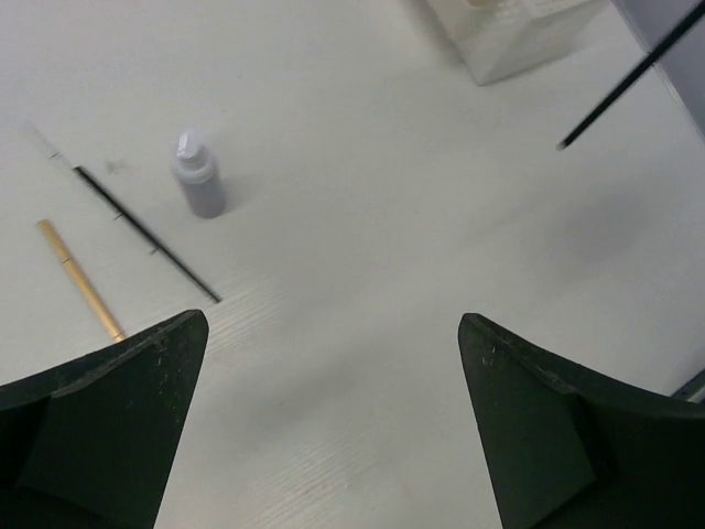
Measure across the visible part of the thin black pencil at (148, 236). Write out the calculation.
Actual size ≈ 16.3 cm
Endpoints: (75, 167), (218, 301)
Size in pixels = sqrt((218 - 75)^2 + (301 - 167)^2) = 196 px
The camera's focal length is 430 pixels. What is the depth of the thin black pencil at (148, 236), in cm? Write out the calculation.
Distance = focal length * actual size / size in pixels = 430 * 16.3 / 196 = 35.8 cm
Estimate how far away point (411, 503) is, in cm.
36.3
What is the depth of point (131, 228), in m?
0.36
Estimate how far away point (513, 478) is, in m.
0.10
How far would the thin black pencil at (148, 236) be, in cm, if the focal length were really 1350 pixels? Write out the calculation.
Distance = focal length * actual size / size in pixels = 1350 * 16.3 / 196 = 112.3 cm
